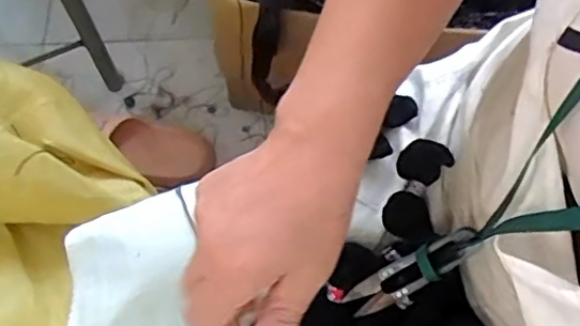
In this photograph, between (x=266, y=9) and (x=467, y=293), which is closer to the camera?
(x=467, y=293)

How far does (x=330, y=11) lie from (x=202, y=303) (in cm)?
17.7

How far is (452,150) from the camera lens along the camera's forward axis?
46.2 centimetres

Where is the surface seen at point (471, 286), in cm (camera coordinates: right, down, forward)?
(12.0, 8.2, 42.5)

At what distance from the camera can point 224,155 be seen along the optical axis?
0.964 meters

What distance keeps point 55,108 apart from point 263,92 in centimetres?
23.1

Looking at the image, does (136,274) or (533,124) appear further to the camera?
(136,274)

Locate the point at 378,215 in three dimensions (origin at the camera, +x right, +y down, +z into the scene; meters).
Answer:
(0.063, 0.037, 0.455)

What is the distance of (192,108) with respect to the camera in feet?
3.303

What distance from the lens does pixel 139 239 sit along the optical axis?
44.5 cm

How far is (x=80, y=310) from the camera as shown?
456mm

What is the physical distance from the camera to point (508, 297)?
38.2 cm

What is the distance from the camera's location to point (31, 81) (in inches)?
27.48

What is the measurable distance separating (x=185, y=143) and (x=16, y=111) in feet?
1.032

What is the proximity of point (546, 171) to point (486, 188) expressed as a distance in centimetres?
6.9

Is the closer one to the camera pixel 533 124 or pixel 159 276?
pixel 533 124

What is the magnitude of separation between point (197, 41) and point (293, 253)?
0.777m

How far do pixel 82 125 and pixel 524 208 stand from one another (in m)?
0.541

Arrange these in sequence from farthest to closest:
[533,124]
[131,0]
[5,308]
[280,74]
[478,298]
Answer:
[131,0], [280,74], [5,308], [478,298], [533,124]

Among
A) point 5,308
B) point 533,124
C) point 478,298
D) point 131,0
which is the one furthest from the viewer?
point 131,0

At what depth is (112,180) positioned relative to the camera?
71.8cm

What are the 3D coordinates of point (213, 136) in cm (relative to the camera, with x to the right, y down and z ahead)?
(-11.8, -4.1, 98.4)

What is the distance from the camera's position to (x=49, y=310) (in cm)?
69.1
